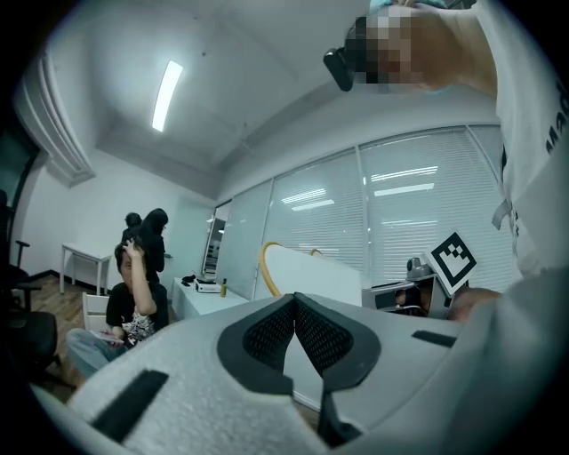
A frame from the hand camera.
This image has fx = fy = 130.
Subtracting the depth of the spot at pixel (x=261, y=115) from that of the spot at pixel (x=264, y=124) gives 0.3 m.
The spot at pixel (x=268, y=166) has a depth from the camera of 1.9 m.
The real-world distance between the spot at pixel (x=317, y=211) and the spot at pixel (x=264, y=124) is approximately 2.0 m.
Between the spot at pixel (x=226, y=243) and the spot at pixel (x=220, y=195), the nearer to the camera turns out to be the spot at pixel (x=226, y=243).
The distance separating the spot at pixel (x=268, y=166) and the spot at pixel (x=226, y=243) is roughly 1.4 m.
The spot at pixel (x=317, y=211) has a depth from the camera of 1.1 m.
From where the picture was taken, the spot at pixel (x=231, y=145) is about 2.3 m away.
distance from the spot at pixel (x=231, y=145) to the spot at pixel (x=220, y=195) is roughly 1.1 m
